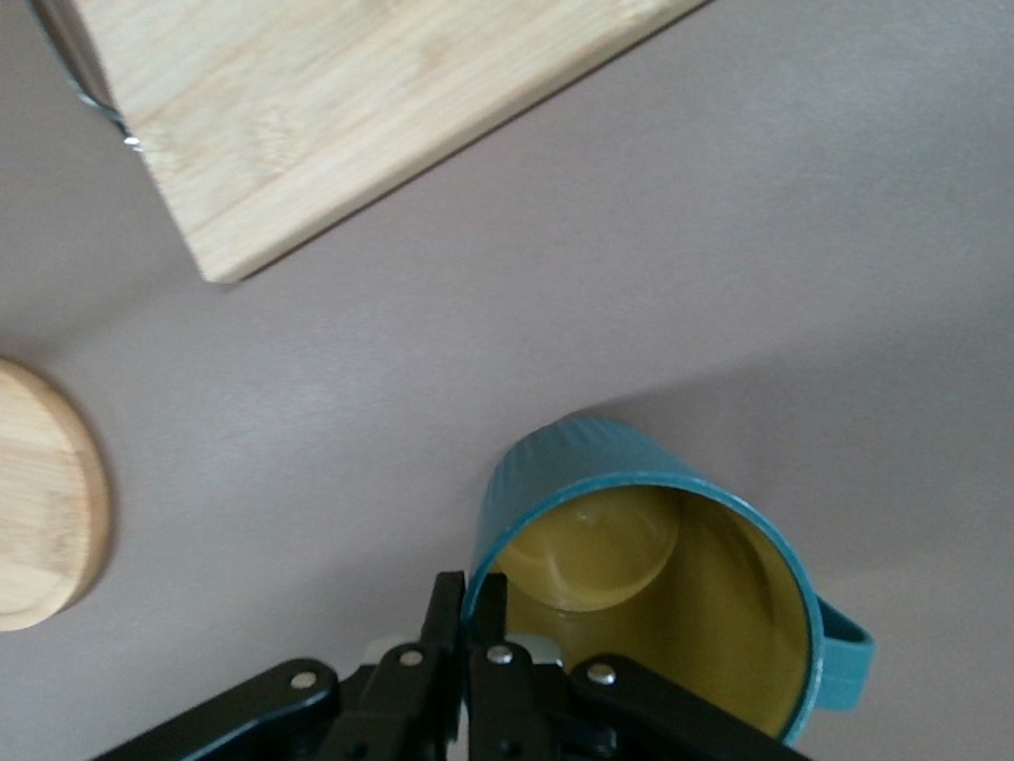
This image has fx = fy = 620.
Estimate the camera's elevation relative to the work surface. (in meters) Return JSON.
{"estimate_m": 0.225}
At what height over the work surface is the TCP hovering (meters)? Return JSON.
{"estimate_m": 0.079}
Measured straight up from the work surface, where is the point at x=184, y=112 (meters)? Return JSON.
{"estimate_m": 0.015}
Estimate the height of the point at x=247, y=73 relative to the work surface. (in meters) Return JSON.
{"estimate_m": 0.015}
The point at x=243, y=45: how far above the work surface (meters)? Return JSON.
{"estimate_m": 0.016}
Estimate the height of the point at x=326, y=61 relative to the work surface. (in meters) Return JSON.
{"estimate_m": 0.015}
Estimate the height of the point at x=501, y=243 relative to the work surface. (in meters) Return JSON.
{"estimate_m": 0.000}
